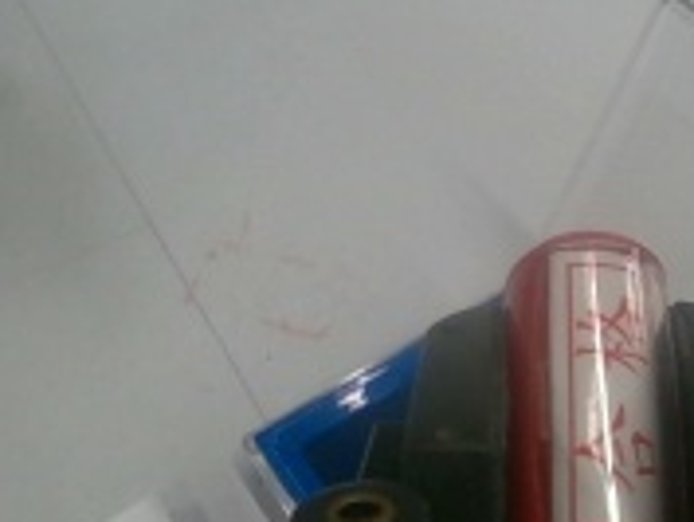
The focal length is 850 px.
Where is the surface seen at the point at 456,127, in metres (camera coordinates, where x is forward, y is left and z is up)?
(0.288, -0.038, 0.045)

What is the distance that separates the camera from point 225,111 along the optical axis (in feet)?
0.99

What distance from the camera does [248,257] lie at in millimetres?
260

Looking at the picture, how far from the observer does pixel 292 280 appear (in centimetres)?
25.4

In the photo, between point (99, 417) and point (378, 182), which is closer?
point (99, 417)

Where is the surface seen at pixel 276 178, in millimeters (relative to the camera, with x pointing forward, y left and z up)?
(280, 21, 25)

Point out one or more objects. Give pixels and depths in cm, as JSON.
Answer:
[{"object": "red stamp", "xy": [597, 429], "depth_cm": 8.5}]

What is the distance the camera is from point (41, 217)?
278 millimetres

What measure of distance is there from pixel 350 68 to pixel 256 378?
0.419 feet

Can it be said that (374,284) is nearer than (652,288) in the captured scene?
No

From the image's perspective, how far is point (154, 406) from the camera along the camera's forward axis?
232 mm

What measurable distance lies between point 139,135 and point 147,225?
0.130ft

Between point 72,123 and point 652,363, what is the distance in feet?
0.82

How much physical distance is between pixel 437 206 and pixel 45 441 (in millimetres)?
126

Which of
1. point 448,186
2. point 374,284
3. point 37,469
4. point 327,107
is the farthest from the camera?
point 327,107

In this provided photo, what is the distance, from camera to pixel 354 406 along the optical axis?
0.21 m

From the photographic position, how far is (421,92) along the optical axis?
0.30 meters

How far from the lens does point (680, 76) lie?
182mm
